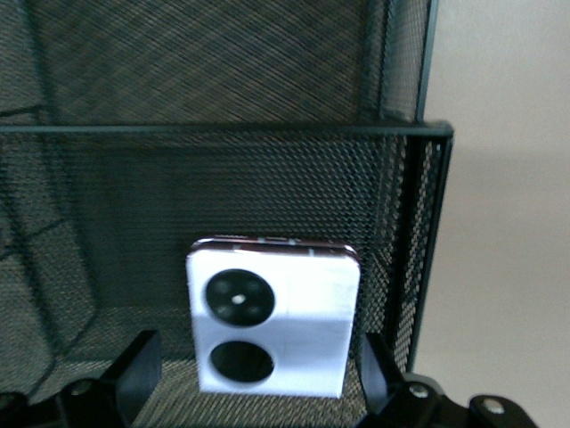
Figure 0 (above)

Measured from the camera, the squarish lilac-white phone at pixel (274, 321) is 17 cm away.
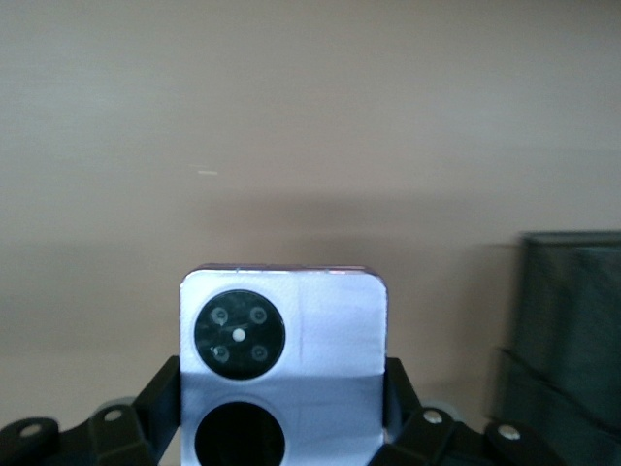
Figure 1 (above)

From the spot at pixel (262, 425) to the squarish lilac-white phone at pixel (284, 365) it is 2 cm.
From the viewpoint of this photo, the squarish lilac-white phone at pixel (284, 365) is 13 cm away.
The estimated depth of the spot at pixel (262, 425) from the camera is 14 cm.
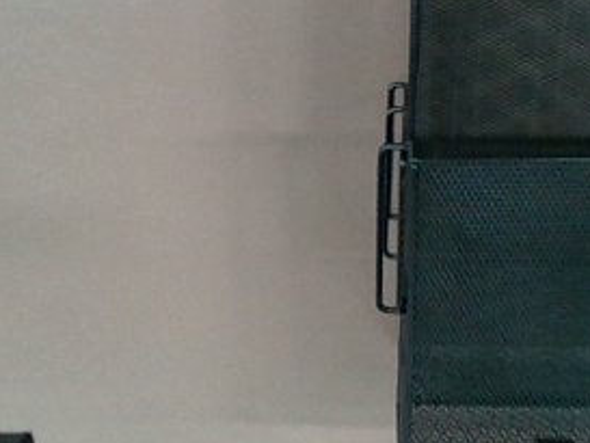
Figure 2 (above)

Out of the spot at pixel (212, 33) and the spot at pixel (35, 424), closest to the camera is the spot at pixel (212, 33).
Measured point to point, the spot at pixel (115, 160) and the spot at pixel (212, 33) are 11 cm apart.
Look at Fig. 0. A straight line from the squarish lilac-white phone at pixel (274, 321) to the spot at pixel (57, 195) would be 22 cm long.
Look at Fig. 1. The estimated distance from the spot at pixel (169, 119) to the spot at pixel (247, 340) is 23 cm.
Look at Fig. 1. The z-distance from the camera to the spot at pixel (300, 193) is 34 cm.
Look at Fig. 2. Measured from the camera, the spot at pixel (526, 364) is 58 cm away.
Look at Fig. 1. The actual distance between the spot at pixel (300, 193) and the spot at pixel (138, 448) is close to 27 cm.
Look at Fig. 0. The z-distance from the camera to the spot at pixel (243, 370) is 18 cm.
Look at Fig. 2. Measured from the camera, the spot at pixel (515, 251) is 55 cm away.
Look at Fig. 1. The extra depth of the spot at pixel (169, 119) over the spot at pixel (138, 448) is 21 cm.
